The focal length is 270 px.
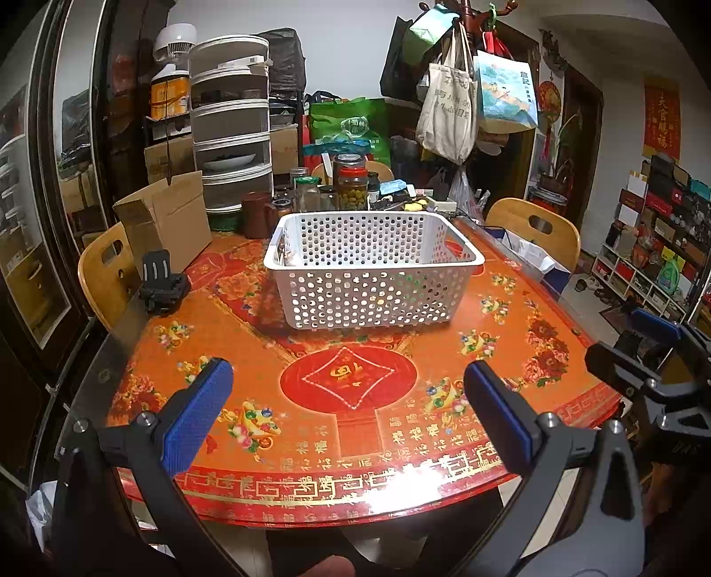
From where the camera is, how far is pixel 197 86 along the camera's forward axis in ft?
1.718

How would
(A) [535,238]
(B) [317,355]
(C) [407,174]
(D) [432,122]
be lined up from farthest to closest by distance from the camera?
(C) [407,174]
(D) [432,122]
(A) [535,238]
(B) [317,355]

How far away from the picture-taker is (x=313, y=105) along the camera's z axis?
1.151m

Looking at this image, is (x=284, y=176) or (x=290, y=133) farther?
(x=284, y=176)

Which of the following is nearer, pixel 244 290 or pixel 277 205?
pixel 244 290

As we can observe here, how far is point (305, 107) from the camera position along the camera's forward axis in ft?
3.986

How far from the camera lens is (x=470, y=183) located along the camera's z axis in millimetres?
1090

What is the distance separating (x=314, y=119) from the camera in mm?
1175

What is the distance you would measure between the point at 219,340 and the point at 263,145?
57.9cm

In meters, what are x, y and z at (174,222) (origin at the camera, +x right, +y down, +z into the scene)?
(-0.379, -0.128, 0.501)

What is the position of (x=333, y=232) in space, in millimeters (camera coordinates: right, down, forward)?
(-29, -94, 525)

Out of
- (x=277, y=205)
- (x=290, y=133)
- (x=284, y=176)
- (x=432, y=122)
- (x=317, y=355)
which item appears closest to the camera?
(x=317, y=355)

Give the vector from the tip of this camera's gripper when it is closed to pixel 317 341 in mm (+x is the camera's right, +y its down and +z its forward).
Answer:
(-46, 56, 269)

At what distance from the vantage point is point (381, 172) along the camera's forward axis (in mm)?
1208

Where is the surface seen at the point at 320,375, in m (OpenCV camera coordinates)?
(-0.038, 0.125, 0.348)

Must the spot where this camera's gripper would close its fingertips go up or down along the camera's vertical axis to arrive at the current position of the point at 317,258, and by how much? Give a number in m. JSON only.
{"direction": "up", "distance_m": 0.080}

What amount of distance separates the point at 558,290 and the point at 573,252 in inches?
5.06

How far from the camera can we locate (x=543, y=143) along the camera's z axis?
1.771 m

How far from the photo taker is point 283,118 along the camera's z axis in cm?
98.6

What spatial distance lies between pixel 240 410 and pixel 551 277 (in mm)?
842

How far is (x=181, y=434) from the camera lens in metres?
0.065

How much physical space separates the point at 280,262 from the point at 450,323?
0.295 meters

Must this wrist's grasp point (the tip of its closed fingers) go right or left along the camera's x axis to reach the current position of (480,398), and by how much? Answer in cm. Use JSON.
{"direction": "right", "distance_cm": 5.2}

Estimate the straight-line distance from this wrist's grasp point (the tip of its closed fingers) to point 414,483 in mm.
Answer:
210

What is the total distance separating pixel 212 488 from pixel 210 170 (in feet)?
2.496

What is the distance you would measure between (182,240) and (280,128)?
28.83 inches

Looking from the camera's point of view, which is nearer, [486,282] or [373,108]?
[486,282]
